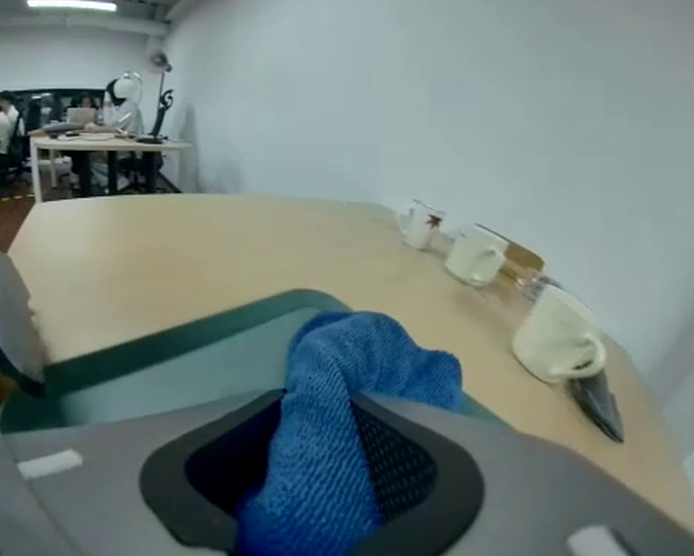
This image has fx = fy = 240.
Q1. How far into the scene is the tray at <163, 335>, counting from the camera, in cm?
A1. 11.7

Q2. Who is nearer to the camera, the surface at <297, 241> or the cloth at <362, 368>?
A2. cloth at <362, 368>

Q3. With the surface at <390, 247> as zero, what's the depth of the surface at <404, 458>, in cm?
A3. -39.4

